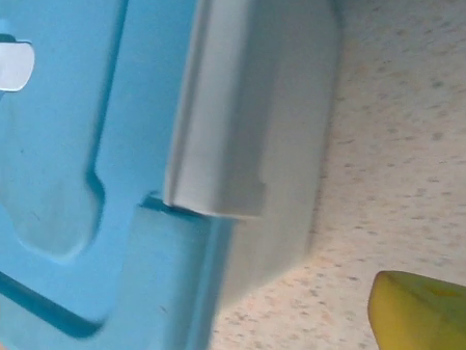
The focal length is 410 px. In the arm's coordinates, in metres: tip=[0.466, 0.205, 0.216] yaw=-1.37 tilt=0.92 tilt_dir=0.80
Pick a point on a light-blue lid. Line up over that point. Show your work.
Light-blue lid: at (31, 185)
Where the gripper would land: (372, 263)
Error right in the image ≈ -0.094 m
Error up in the image ≈ 0.036 m
Image right, in the arm's axes = (cos(yaw), sin(yaw)) = (cos(-1.37), sin(-1.37)) = (0.199, -0.980)
Image up, in the arm's axes = (-sin(yaw), cos(yaw)) = (0.980, 0.199)
Move = error right × image right + error up × image up = -0.094 × (0.199, -0.980) + 0.036 × (0.980, 0.199) = (0.017, 0.099) m
Target = tip + move = (0.466, 0.205) + (0.017, 0.099) = (0.483, 0.304) m
Distance to move = √(0.017² + 0.099²) = 0.100 m
Lined up to begin with (within 0.02 m)? 0.100 ≥ 0.02, so no
